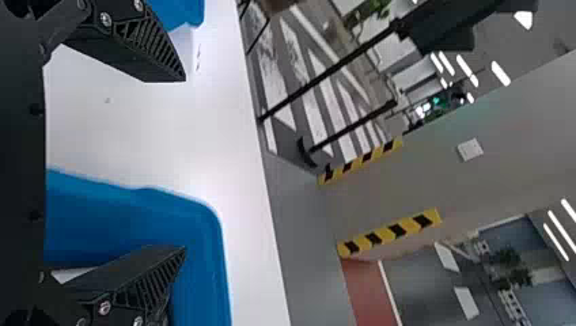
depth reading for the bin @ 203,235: 0.9 ft
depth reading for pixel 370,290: 8.5 ft
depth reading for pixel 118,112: 1.1 ft
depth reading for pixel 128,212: 0.8 ft
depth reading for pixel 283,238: 6.0 ft
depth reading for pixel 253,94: 7.9 ft
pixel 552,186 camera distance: 6.1 ft
